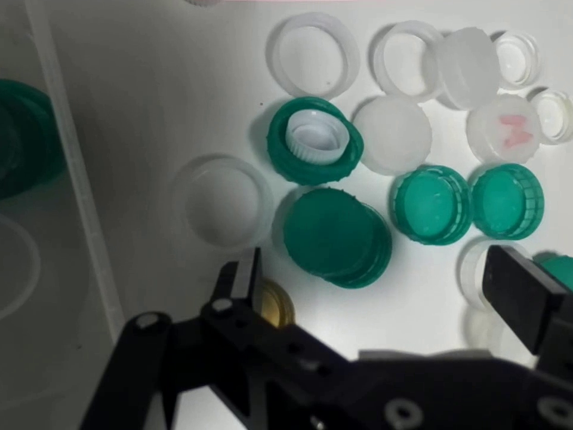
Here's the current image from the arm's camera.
Of point [510, 200] and point [168, 49], the camera is closer to point [168, 49].
In this image, the depth of point [457, 68] is roughly 204 mm.
The distance between the lens and point [314, 214] is 179 mm.
In camera coordinates, point [370, 22] has a depth of 205 mm.
The camera's distance to point [419, 248] comes out to 206 mm.
